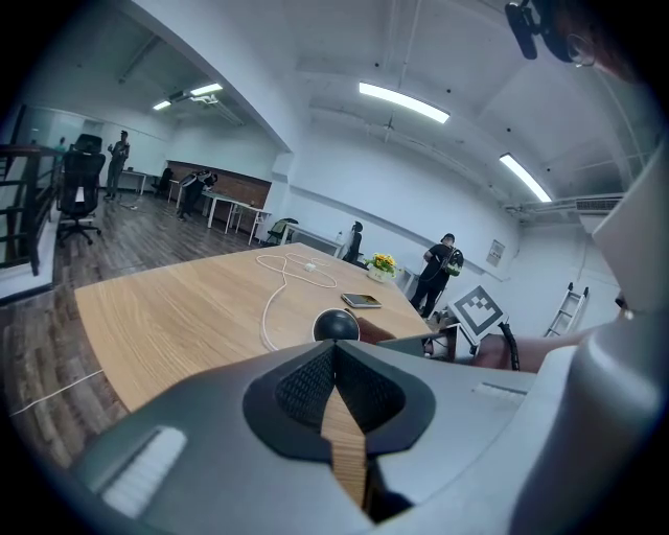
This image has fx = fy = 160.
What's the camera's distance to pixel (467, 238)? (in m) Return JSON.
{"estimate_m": 2.72}
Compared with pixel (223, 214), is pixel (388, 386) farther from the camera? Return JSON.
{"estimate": false}
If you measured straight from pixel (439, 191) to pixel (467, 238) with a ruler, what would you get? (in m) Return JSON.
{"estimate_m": 1.16}
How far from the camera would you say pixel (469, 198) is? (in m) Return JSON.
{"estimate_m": 2.56}
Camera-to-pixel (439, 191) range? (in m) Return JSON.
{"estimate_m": 2.66}
